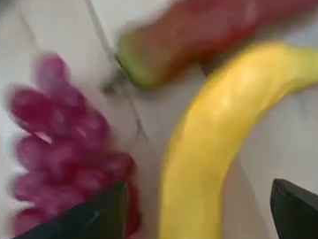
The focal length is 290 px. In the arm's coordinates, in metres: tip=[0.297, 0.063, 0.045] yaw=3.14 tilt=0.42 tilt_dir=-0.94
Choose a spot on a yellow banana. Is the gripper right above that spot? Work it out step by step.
Yellow banana: at (215, 159)
Spot straight below the gripper: (211, 184)
Gap right in the picture ≈ 0.002 m
Gap up in the picture ≈ 0.011 m
Picture right, in the arm's axes = (cos(yaw), sin(yaw)) = (cos(3.14), sin(3.14)) = (-1.000, 0.002)
Picture up, in the arm's axes = (-sin(yaw), cos(yaw)) = (-0.002, -1.000)
Move = gap right × picture right + gap up × picture up = 0.002 × (-1.000, 0.002) + 0.011 × (-0.002, -1.000) = (-0.002, -0.011) m
New position = tip + move = (0.297, 0.063) + (-0.002, -0.011) = (0.295, 0.052) m
Distance to move = √((-0.002)² + (-0.011)²) = 0.011 m
Lined up (within 0.02 m)? 0.011 < 0.02, so yes
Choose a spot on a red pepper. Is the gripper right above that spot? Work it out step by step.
Red pepper: at (223, 18)
Spot straight below the gripper: (211, 184)
Gap right in the picture ≈ 0.006 m
Gap up in the picture ≈ 0.074 m
Picture right, in the arm's axes = (cos(yaw), sin(yaw)) = (cos(3.14), sin(3.14)) = (-1.000, 0.002)
Picture up, in the arm's axes = (-sin(yaw), cos(yaw)) = (-0.002, -1.000)
Move = gap right × picture right + gap up × picture up = 0.006 × (-1.000, 0.002) + 0.074 × (-0.002, -1.000) = (-0.006, -0.074) m
New position = tip + move = (0.297, 0.063) + (-0.006, -0.074) = (0.291, -0.011) m
Distance to move = √((-0.006)² + (-0.074)²) = 0.074 m
Lined up (within 0.02 m)? 0.074 ≥ 0.02, so no
